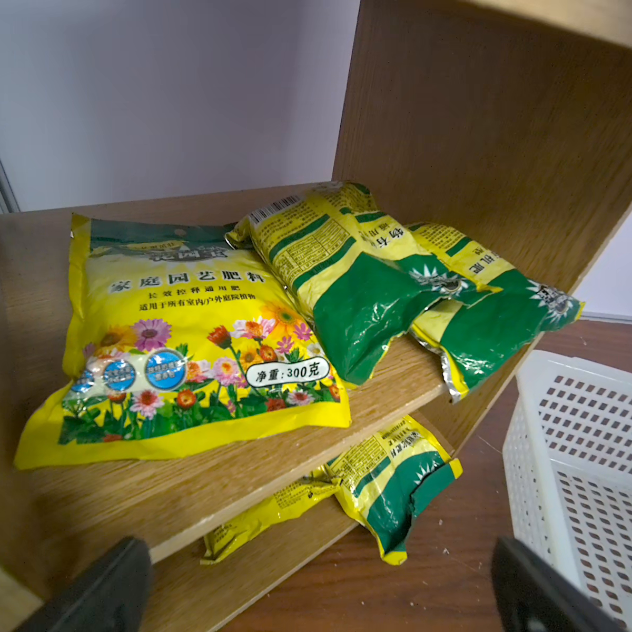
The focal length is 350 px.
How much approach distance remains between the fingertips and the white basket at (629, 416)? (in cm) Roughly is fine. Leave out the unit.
21
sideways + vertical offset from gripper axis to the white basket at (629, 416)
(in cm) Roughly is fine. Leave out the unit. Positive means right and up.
[+31, -14]
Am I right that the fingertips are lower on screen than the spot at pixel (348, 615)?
no
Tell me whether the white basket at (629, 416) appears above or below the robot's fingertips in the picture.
above
